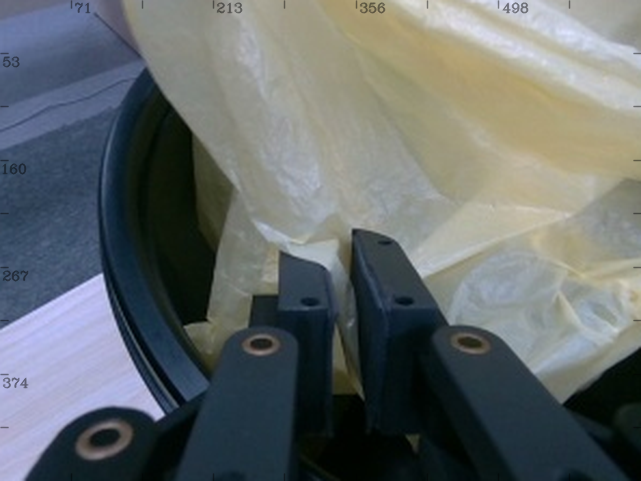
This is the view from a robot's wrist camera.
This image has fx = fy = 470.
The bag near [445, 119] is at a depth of 0.157 metres.
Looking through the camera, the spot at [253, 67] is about 0.138 metres away.
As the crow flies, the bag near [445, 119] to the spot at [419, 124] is 0.009 metres.
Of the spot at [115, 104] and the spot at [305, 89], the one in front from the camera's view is the spot at [305, 89].
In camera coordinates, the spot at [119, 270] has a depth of 0.096 metres.
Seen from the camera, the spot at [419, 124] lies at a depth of 0.157 metres.
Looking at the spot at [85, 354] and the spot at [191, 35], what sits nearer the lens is the spot at [191, 35].
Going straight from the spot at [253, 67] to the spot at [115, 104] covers 1.594 metres.
